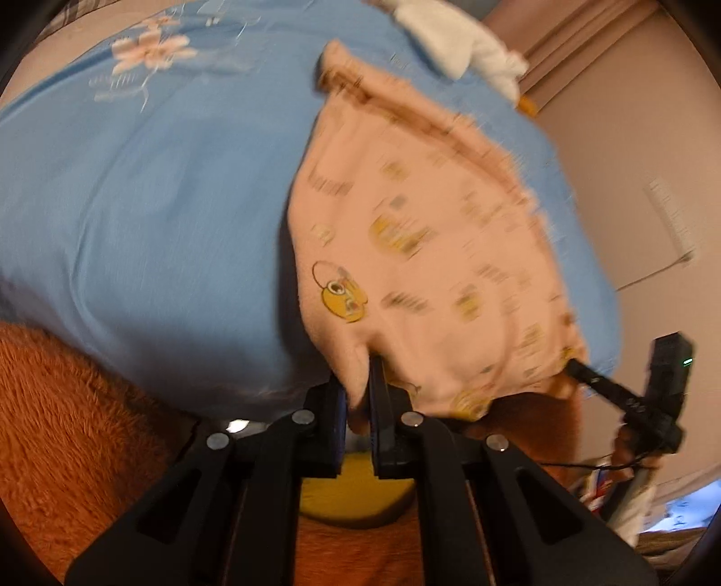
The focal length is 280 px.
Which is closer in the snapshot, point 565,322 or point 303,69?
point 303,69

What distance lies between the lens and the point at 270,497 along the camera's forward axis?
0.147 feet

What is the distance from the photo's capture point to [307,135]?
17.5 cm

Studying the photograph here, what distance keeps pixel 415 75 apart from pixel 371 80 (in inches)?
12.91

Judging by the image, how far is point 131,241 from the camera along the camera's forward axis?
0.09 meters

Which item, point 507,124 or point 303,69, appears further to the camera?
point 507,124

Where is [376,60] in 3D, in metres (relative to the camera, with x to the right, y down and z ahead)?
(0.029, -0.436, 0.375)

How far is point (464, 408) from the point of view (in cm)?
17.0

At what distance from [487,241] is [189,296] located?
237 mm

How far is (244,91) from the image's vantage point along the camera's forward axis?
6.57 inches

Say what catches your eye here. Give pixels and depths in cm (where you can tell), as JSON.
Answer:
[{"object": "blue bedsheet", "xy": [149, 203], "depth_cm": 10.0}, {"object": "orange fleece blanket", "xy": [67, 405]}, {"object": "pink garment", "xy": [423, 252], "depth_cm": 17.9}]

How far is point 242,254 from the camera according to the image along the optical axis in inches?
4.68

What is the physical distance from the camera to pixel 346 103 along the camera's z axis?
21.8 cm

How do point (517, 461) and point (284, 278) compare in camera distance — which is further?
point (284, 278)

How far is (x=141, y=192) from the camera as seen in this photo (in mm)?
99

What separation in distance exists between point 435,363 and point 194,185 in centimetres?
16.5

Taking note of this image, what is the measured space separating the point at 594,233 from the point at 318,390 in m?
1.47

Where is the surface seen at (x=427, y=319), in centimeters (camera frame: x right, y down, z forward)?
(3.8, 1.4, 15.8)
